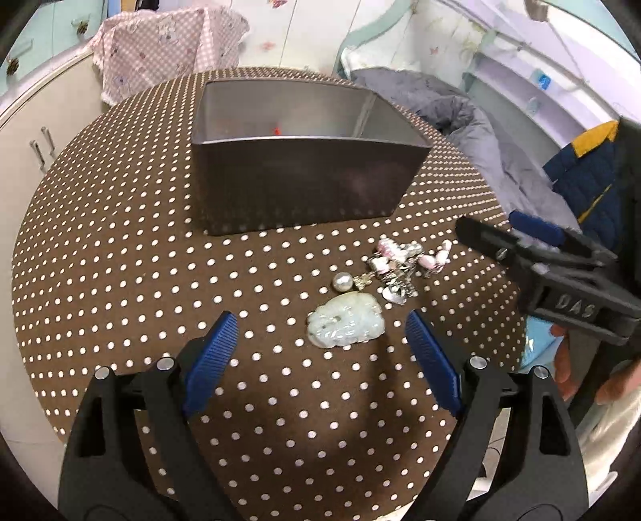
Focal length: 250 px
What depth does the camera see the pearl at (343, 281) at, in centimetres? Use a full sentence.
The range from the camera to the pearl at (343, 281) is 14.1 centimetres.
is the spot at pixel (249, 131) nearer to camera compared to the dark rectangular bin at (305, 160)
No.
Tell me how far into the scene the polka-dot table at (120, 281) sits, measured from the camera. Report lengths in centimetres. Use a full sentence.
The polka-dot table at (120, 281) appears at a camera distance of 11.0 centimetres.
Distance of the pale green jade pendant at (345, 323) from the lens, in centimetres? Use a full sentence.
The pale green jade pendant at (345, 323) lies at roughly 12.4 centimetres from the camera.
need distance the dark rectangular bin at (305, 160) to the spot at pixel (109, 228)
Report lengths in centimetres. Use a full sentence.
Taking depth into account, the dark rectangular bin at (305, 160) and the spot at pixel (109, 228) are 14.3 centimetres apart.
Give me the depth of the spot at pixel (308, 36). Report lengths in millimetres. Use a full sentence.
From where the picture was taken, the spot at pixel (308, 36) is about 1156 millimetres away.
